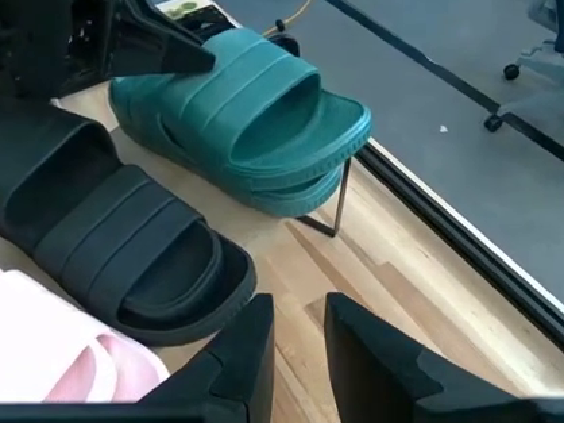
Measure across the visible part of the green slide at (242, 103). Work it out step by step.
True size ≈ 11.4 cm
Opposite edges: (202, 175), (276, 46)
Apparent size = √((276 − 202)² + (175 − 46)²) = 149 px
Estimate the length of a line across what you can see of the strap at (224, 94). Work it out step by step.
True size ≈ 10.7 cm
Opposite edges: (171, 132), (286, 51)
Apparent size = √((286 − 171)² + (132 − 51)²) = 141 px
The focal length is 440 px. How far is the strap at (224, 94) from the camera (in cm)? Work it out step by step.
Depth = focal length × true size ÷ apparent size = 440 × 10.7 ÷ 141 = 33.4 cm
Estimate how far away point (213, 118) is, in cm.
31.3
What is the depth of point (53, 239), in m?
0.278
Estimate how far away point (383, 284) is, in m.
0.483
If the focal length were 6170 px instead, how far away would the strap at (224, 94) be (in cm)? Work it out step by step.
Depth = focal length × true size ÷ apparent size = 6170 × 10.7 ÷ 141 = 468.2 cm
